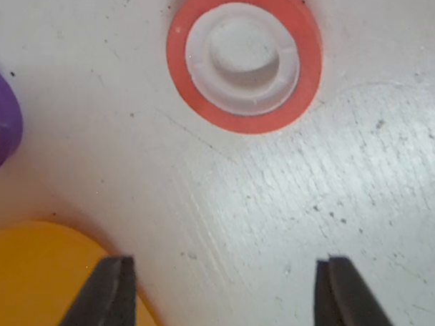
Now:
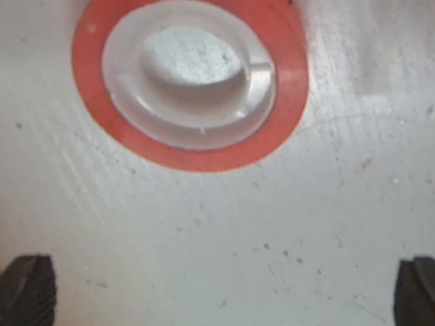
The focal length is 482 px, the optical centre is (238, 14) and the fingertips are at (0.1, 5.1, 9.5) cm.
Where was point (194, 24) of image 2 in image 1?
[242, 22]
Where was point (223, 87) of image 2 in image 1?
[266, 69]
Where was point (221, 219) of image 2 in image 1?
[277, 182]
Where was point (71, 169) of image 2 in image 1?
[167, 148]
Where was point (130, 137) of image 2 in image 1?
[206, 110]
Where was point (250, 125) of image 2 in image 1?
[286, 92]
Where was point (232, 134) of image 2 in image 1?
[275, 101]
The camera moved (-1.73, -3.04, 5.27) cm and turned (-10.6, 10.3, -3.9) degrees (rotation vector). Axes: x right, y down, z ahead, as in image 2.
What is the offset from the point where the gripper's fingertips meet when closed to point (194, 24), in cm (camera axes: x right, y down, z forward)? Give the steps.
In image 1: (242, 22)
Lens distortion: small
With the camera's turn undone = (242, 22) rotated by (10.6, -10.3, 3.9) degrees = (156, -71)
Shift in y = -71 - 24 = -95 px
Pixels from centre = -71 - 14 = -85 px
Depth = (focal length * move down - pixels from centre * move ahead) / shift = (482 * (-3.04) - (-85) * 5.27) / (-95) = (-1465.28 - (-447.95)) / (-95) = -1017.33 / (-95) = 10.7 cm
Right of the camera = (x - centre x) * depth / focal length = (194 - 238) * 10.7 / 482 = -1.0 cm
Down from the camera = (y - centre y) * depth / focal length = (24 - 14) * 10.7 / 482 = 0.2 cm
From the fingertips = (right, down, depth) - fingertips = (-1.0, 0.2, 10.7) - (0.1, 5.1, 9.5) = (-1.1, -4.9, 1.2) cm
Would closing now pinch that exact spot? no
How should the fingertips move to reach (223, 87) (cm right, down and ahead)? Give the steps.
In image 1: (266, 69)
Lens distortion: small
With the camera's turn undone = (266, 69) rotated by (10.6, -10.3, 3.9) degrees = (178, -22)
Shift in y = -22 - 87 = -109 px
Pixels from centre = -22 - 14 = -36 px
Depth = (focal length * move down - pixels from centre * move ahead) / shift = (482 * (-3.04) - (-36) * 5.27) / (-109) = (-1465.28 - (-189.72)) / (-109) = -1275.56 / (-109) = 11.7 cm
Right of the camera = (x - centre x) * depth / focal length = (223 - 238) * 11.7 / 482 = -0.4 cm
Down from the camera = (y - centre y) * depth / focal length = (87 - 14) * 11.7 / 482 = 1.8 cm
From the fingertips = (right, down, depth) - fingertips = (-0.4, 1.8, 11.7) - (0.1, 5.1, 9.5) = (-0.5, -3.3, 2.2) cm
Would closing now pinch that exact spot? no
